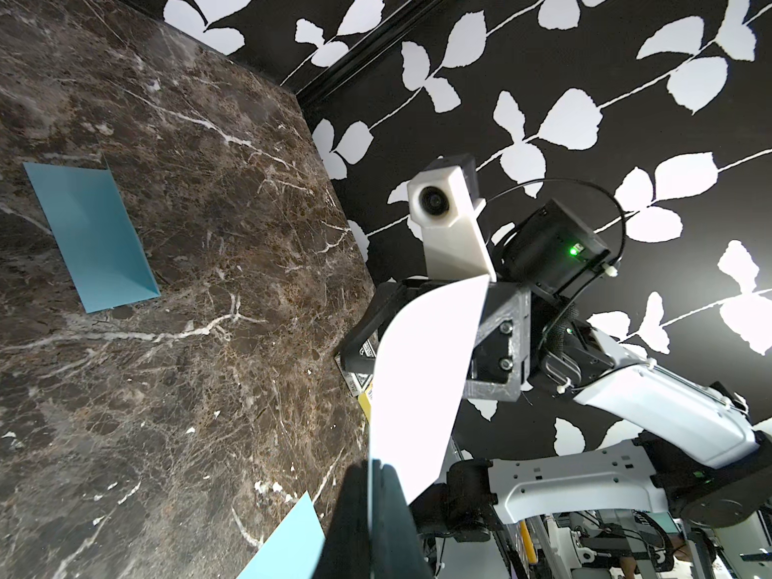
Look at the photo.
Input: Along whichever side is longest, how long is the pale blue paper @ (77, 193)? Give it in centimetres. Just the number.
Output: 11.8
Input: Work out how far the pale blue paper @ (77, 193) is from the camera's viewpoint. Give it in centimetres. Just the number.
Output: 28.1
